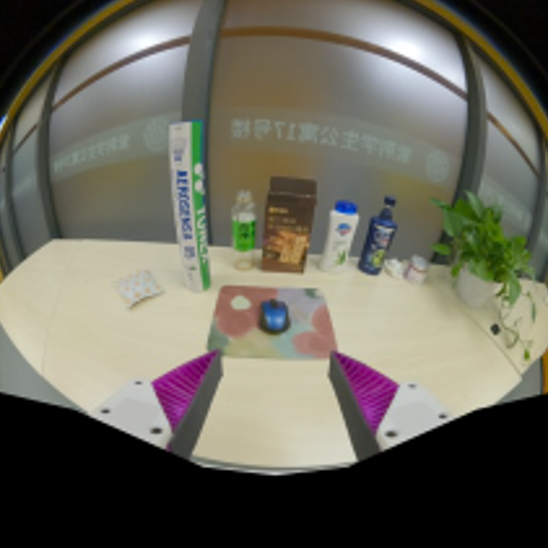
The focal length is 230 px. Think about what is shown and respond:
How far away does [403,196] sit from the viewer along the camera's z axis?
678 mm

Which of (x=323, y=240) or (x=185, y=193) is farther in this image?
(x=323, y=240)

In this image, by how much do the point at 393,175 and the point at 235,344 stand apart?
27.72 inches

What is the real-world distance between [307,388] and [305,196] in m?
0.401

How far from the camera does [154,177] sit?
659 millimetres

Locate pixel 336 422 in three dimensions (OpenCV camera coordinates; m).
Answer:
(0.101, 0.243, 0.303)

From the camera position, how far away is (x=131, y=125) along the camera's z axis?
0.532 m

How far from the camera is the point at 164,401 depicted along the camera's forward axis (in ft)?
0.287

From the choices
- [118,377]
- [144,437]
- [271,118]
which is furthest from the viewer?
[271,118]

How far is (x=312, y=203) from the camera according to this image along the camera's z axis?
1.656 feet

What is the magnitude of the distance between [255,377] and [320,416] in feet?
0.435

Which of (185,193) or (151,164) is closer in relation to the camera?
(185,193)

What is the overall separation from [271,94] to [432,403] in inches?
29.28

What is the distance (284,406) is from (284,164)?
64.5cm

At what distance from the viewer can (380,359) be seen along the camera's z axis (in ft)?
1.330

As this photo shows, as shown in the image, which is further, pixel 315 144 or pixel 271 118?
pixel 315 144

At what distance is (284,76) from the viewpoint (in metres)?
0.477

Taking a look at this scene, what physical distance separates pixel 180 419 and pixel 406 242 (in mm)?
926

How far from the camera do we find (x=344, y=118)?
546 millimetres

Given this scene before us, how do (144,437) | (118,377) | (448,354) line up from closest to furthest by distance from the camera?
(144,437), (118,377), (448,354)

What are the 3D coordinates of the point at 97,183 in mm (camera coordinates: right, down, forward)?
(-718, -363, 646)

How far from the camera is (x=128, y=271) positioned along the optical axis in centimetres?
57.6

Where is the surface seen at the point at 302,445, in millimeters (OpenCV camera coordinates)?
(43, 262, 270)
